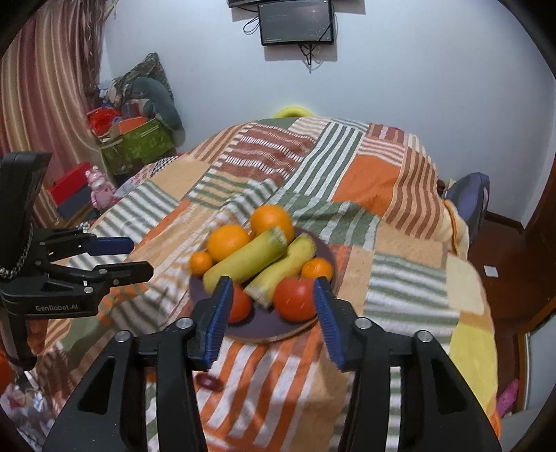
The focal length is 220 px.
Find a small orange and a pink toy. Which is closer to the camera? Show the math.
Small orange: pixel (317, 267), depth ≈ 23.8 cm
Pink toy: pixel (103, 190), depth ≈ 76.1 cm
Comparison: 23.8 < 76.1
Closer: small orange
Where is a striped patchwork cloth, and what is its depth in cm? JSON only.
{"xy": [356, 184], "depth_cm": 39.8}
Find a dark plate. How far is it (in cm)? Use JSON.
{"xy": [263, 325], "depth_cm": 22.0}
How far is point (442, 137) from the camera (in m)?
0.908
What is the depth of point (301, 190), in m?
0.425
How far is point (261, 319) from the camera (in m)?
0.230
